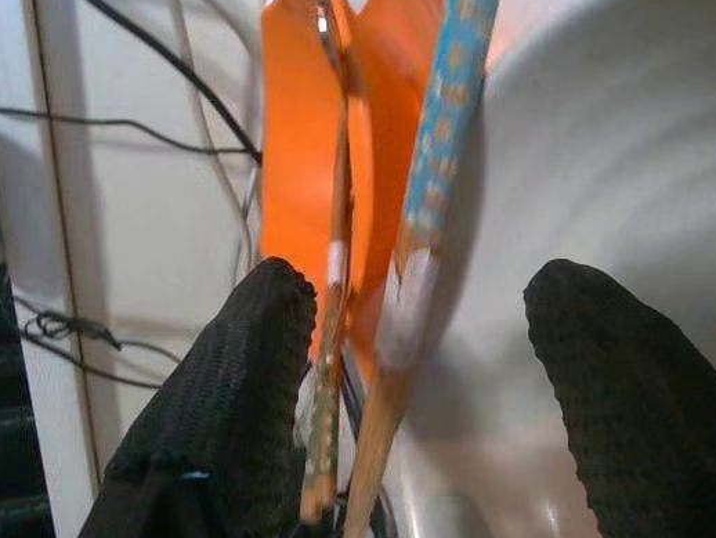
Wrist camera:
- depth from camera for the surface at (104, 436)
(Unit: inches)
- I'd say 21.6 inches.
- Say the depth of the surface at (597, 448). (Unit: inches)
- I'd estimate 3.0 inches.
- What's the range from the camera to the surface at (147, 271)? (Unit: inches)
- The depth is 20.0 inches.
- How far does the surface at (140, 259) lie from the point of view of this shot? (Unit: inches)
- It's roughly 19.7 inches from the lens.
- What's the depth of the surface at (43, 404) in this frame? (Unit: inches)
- 19.6 inches or so.
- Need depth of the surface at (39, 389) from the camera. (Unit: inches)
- About 19.3 inches.
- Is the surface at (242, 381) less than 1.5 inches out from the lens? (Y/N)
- N
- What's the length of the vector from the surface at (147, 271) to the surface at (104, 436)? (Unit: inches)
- Around 6.8 inches, point to point.
